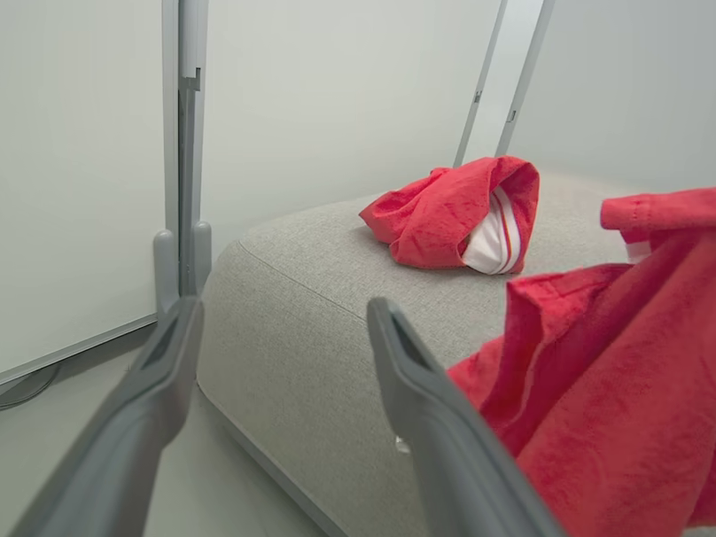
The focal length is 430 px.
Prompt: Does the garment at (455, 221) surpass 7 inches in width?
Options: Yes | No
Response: No

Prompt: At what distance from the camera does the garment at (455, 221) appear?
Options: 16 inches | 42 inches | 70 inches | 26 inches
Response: 16 inches

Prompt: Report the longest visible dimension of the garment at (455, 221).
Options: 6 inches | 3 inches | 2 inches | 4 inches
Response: 6 inches

